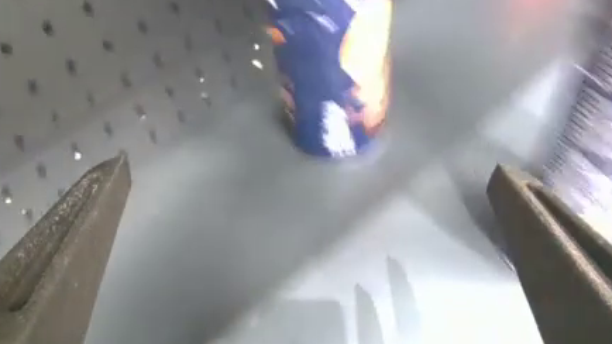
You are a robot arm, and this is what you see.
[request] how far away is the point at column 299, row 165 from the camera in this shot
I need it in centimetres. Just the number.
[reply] 32.2
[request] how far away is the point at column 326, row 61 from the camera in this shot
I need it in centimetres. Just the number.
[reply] 25.9
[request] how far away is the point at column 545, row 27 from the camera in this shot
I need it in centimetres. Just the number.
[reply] 42.3
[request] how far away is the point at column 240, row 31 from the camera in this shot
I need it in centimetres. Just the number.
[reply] 33.8
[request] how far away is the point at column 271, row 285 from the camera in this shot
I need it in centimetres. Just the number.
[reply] 25.8
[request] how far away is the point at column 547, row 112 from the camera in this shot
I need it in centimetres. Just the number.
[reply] 34.9
